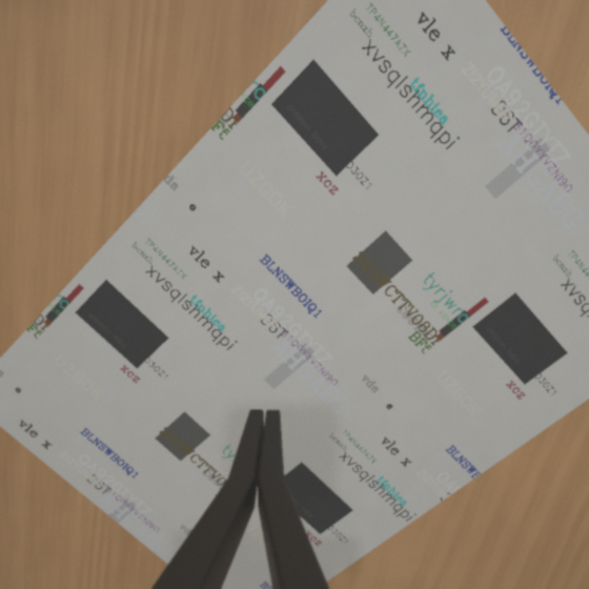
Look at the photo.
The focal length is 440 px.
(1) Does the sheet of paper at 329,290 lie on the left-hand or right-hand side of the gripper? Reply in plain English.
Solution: Horizontally, the sheet of paper at 329,290 is offset from the gripper to the right.
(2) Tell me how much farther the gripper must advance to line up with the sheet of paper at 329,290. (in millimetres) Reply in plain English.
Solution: The approach depth from the fingertips to the sheet of paper at 329,290 is about 81 mm.
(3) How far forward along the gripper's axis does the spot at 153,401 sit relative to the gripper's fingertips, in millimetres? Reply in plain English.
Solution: Only counting the approach direction, the spot at 153,401 is forward of the fingertip plane by 84 mm.
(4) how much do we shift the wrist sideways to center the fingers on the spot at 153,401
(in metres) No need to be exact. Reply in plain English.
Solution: The arm's lateral step to align the jaws with the spot at 153,401 is 0.06 m left.
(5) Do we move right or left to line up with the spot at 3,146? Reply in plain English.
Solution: To center on the spot at 3,146, the arm must translate left.
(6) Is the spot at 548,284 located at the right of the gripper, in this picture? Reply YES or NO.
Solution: YES
